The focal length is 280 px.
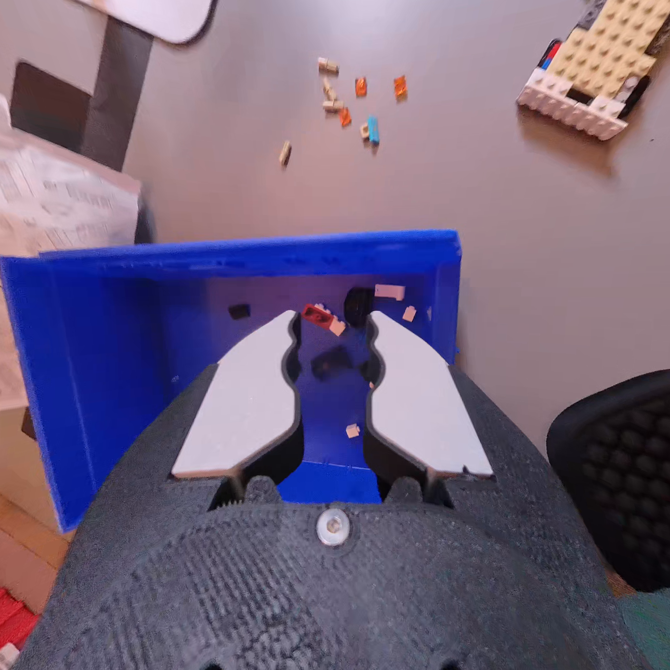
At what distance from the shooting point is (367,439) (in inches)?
2.91

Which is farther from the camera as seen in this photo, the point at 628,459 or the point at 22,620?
the point at 22,620

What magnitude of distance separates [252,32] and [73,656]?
33.4 centimetres

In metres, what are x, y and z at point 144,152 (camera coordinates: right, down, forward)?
(-0.173, -0.167, 0.256)

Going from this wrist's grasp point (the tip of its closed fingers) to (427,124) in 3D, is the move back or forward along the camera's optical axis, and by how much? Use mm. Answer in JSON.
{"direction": "forward", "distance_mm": 63}

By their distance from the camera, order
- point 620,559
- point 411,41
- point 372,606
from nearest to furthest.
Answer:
point 372,606 < point 411,41 < point 620,559

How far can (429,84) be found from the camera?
0.202 meters

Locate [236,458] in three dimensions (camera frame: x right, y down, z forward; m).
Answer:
(-0.023, 0.029, 0.065)

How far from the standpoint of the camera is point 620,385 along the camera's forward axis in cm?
21.0

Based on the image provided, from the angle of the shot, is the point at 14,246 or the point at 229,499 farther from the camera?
the point at 14,246

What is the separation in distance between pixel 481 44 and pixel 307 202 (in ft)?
0.515

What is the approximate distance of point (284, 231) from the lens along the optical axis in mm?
244

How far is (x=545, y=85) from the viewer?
6.84 inches

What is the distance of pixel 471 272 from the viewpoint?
22.0 cm

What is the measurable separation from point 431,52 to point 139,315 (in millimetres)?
323

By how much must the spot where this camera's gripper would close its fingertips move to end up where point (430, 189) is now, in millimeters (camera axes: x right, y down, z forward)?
(73, -102, 71)

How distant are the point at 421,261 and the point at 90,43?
1.144 ft

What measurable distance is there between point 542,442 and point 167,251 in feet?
1.009

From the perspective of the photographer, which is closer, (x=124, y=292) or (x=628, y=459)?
(x=628, y=459)

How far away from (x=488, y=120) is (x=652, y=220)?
0.425ft

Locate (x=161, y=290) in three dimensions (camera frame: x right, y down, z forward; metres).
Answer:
(-0.172, -0.044, 0.278)

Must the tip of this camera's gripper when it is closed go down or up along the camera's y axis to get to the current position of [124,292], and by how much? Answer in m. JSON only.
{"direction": "up", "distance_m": 0.029}

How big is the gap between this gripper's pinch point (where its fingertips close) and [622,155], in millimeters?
225

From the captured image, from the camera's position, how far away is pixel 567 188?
0.197 meters

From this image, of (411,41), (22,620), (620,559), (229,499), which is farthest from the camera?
(22,620)

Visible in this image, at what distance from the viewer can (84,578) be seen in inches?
1.83

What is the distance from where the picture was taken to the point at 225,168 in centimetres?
24.4
